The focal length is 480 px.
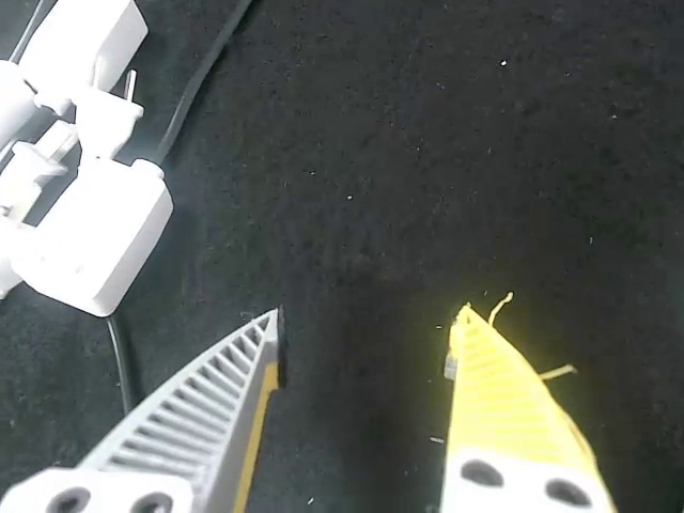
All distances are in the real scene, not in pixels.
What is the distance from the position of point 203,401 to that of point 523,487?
0.180ft

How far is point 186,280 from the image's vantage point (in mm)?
169

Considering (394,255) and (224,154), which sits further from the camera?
(224,154)

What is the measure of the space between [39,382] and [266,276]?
0.268ft

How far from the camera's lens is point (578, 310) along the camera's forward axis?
0.15m

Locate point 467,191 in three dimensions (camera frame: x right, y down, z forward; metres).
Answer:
(0.049, -0.021, 0.172)

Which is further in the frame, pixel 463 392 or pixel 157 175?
pixel 157 175

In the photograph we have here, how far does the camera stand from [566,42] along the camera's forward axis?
193 mm

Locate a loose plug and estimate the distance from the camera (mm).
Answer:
(107, 112), 183 mm

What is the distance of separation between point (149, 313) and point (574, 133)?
16.3 centimetres

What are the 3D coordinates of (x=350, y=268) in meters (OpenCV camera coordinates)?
(0.007, 0.006, 0.165)

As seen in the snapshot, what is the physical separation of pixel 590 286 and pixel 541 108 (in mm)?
70

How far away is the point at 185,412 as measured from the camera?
0.284 ft

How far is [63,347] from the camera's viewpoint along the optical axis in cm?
16.4

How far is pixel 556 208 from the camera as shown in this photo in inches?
6.52

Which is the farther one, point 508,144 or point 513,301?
point 508,144

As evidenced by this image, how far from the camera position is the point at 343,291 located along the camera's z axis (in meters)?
0.16

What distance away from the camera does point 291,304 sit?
162mm
